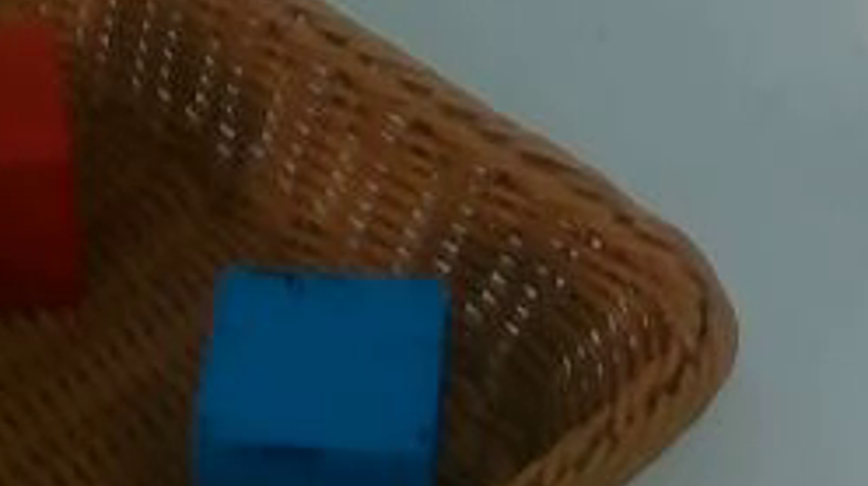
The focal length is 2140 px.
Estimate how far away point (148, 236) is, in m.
0.54
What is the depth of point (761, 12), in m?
0.61
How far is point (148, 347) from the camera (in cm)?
51.7
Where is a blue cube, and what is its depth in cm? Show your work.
Position in the image: (320, 389)
Edges: (193, 423), (434, 439)
Size in the image = √((434 − 193)² + (439 − 423)²) = 242 px
Actual size ≈ 4.9 cm
Distance = focal length × actual size ÷ size in the image = 2140 × 4.9 ÷ 242 = 43.3 cm
